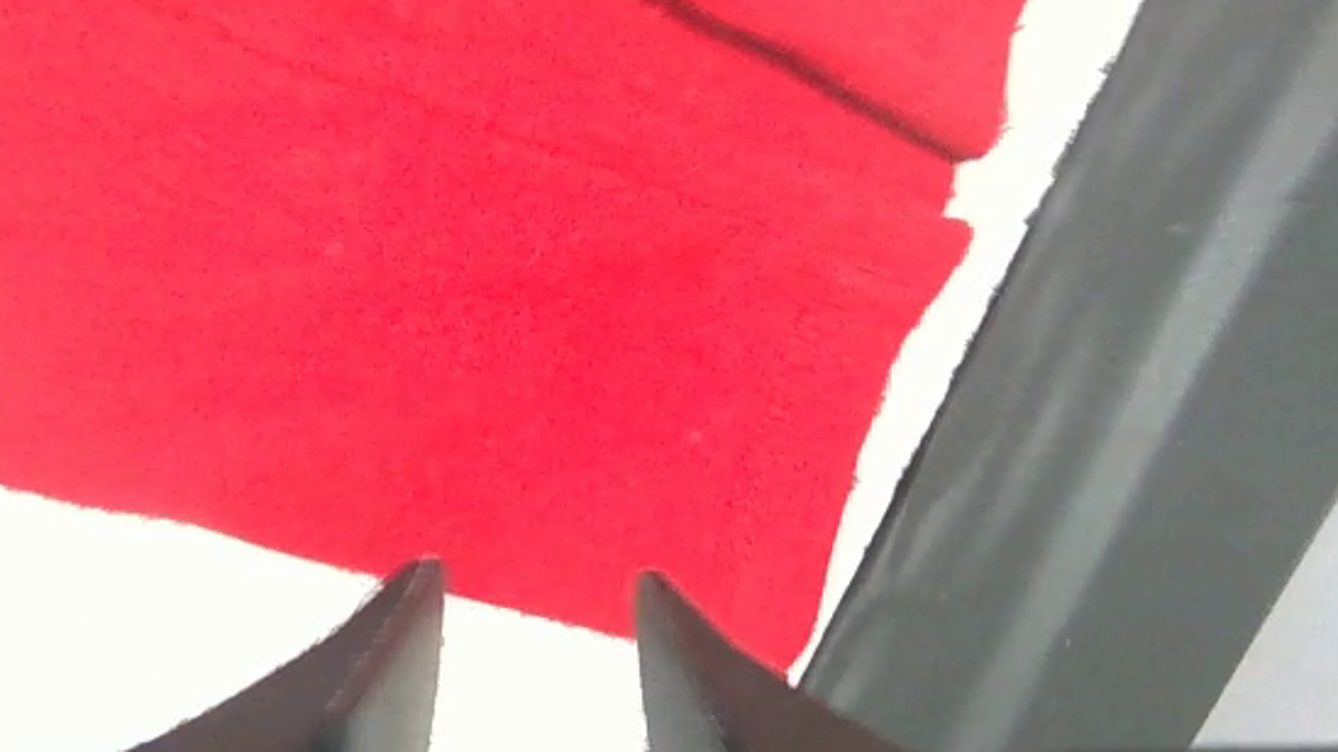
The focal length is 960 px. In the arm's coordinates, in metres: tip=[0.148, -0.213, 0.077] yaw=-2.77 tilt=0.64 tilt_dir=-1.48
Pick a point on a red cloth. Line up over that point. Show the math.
Red cloth: pixel (474, 218)
Going straight down, the gripper lands at: (478, 479)
Gap right in the picture ≈ 0.000 m
Gap up in the picture ≈ 0.054 m
Picture right, in the arm's axes = (cos(yaw), sin(yaw)) = (cos(-2.77), sin(-2.77)) = (-0.932, -0.363)
Picture up, in the arm's axes = (-sin(yaw), cos(yaw)) = (0.363, -0.932)
Move = gap right · picture right + gap up · picture up = 0.000 · (-0.932, -0.363) + 0.054 · (0.363, -0.932) = (0.020, -0.050) m
New position = tip + move = (0.148, -0.213) + (0.020, -0.050) = (0.168, -0.263) m
Distance to move = √(0.020² + (-0.050)²) = 0.054 m
Lined up to begin with (within 0.02 m)? 0.054 ≥ 0.02, so no
